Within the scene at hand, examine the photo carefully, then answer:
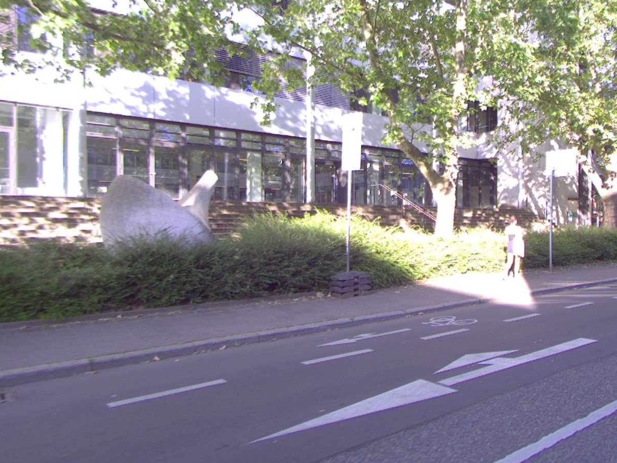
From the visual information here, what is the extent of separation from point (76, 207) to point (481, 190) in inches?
995

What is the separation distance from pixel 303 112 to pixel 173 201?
16660 mm

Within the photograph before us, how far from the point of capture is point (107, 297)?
822 cm

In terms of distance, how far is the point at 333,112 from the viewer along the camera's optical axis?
25968 mm

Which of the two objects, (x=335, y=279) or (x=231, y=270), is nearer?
(x=231, y=270)

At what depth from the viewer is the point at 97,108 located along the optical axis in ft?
66.1

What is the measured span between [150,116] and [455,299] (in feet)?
51.7

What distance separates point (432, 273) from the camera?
12041 millimetres

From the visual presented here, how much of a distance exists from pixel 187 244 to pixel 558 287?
326 inches

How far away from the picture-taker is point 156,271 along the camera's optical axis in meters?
8.52

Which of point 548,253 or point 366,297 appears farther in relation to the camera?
point 548,253

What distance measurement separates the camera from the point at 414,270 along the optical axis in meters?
11.3

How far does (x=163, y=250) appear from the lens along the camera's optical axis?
8.60 m

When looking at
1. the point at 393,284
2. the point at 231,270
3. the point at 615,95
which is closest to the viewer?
the point at 231,270

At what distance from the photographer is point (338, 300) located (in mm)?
9534

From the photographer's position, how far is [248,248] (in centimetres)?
1002

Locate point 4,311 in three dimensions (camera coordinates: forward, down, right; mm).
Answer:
(7527, 1032, -4060)

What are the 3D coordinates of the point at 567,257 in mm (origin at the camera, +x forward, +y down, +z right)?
(15351, 828, 8231)

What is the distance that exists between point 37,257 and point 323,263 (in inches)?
188

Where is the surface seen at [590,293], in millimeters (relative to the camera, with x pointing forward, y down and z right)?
(10415, 1307, 6091)

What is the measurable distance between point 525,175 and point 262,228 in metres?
23.6

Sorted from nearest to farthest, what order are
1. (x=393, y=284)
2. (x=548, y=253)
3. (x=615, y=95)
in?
(x=393, y=284) < (x=548, y=253) < (x=615, y=95)

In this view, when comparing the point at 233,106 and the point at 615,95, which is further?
the point at 615,95
